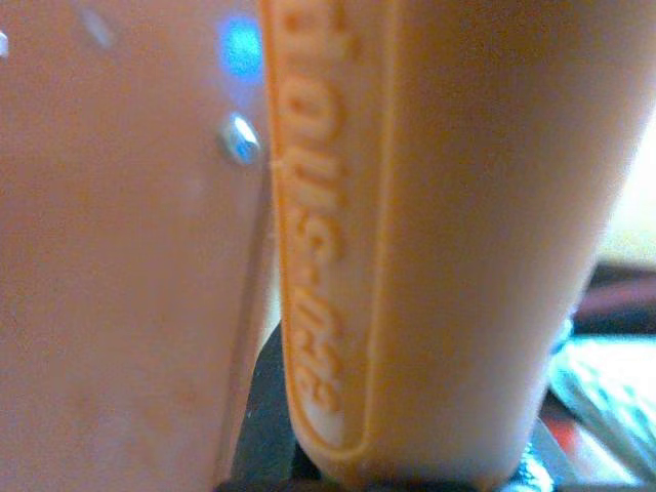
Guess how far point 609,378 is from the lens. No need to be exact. About 27 in from the camera.
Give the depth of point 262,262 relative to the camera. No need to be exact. Its depth is about 27 in.
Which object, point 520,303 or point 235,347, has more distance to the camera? Point 235,347, by depth.
